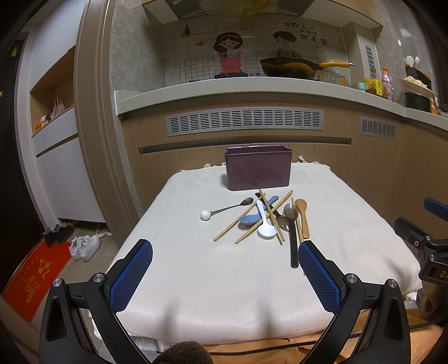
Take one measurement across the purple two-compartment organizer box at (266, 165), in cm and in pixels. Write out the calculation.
Real size ≈ 18.1 cm
Edges: (226, 169), (291, 164)
Size in pixels = √((291 − 226)² + (169 − 164)²) = 65 px
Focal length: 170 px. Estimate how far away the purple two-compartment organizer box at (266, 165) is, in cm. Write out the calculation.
Distance from the camera = focal length × real size / size in pixels = 170 × 18.1 / 65 = 47.3 cm
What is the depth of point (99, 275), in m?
0.064
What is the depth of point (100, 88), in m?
0.407
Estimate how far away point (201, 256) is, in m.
0.270
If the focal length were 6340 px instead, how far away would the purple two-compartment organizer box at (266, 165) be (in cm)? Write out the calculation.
Distance from the camera = focal length × real size / size in pixels = 6340 × 18.1 / 65 = 1765.4 cm
